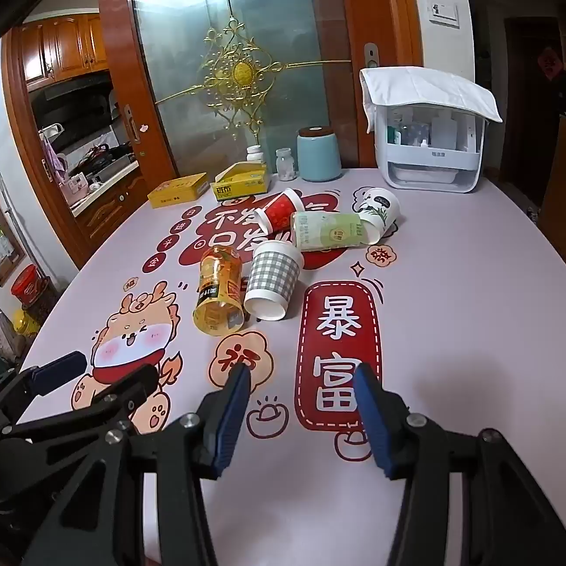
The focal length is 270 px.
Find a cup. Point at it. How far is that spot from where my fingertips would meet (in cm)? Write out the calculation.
Where the fingertips would meet: at (304, 373), depth ≈ 12.9 cm
Cup: at (277, 262), depth ≈ 32.5 cm
Ahead = object depth - fingertip depth = 32.5 - 12.9 = 19.6 cm
Right of the fingertips ≈ -3.0 cm
Down from the fingertips ≈ -8.3 cm
Distance = √(ahead² + right² + down²) = √(19.6² + (-3.0)² + (-8.3)²) = 21.5 cm
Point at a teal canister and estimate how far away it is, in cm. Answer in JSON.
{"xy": [316, 144], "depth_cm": 55.9}
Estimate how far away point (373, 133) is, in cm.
60.9
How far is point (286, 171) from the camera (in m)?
0.65
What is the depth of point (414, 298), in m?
0.34
